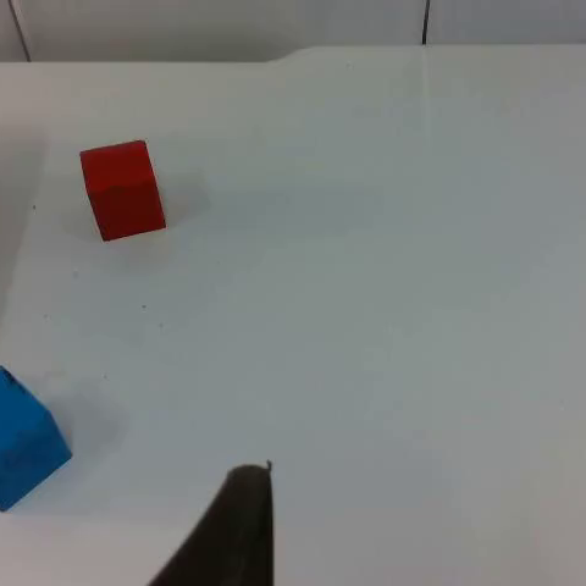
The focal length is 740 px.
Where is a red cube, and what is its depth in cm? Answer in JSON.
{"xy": [122, 188], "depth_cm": 53.0}
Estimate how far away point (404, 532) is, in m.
0.41
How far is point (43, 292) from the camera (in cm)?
53.2
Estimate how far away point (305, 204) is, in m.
0.59
